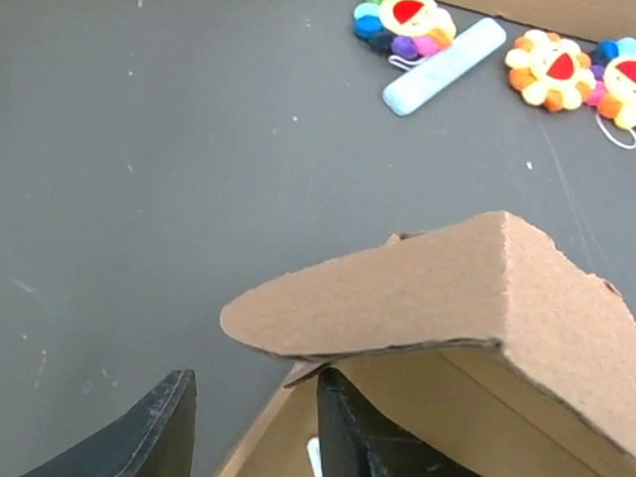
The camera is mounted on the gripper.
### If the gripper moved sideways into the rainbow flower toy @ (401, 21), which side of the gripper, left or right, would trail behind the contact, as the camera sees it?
left

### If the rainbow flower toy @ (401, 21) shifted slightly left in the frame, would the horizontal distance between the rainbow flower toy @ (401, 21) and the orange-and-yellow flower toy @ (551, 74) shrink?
no

